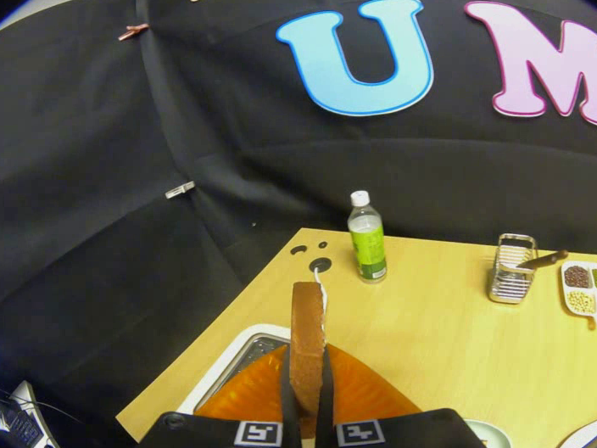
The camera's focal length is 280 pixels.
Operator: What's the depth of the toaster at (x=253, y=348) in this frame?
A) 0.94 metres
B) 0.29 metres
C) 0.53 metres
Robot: B)
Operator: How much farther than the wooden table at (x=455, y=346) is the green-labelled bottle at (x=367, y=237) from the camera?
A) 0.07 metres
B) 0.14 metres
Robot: B)
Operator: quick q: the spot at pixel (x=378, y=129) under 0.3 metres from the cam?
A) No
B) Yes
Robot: A)
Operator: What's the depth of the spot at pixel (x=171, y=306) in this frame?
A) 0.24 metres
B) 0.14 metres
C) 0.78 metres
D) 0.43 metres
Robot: C)
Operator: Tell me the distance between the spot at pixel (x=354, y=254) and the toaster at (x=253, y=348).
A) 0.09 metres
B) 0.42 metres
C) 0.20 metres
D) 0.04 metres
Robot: B)
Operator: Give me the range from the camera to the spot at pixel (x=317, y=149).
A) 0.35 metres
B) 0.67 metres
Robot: B)
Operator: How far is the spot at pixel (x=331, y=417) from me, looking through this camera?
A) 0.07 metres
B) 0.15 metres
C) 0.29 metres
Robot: A)
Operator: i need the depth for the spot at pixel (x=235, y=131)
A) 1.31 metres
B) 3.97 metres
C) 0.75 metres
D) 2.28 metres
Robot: C)
